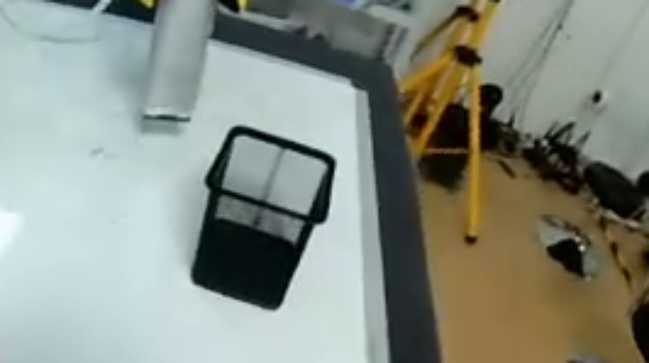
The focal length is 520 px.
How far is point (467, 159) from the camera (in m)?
2.108
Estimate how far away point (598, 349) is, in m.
1.712
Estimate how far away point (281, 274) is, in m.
0.358
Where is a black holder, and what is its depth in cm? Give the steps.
Pixel: (272, 183)
Endpoints: (232, 298), (285, 141)
Apparent span = √((285 - 232)² + (298 - 141)²) = 166 px
Actual span ≈ 12.1 cm
Depth = focal length · actual span / apparent span = 520 · 12.1 / 166 = 37.9 cm
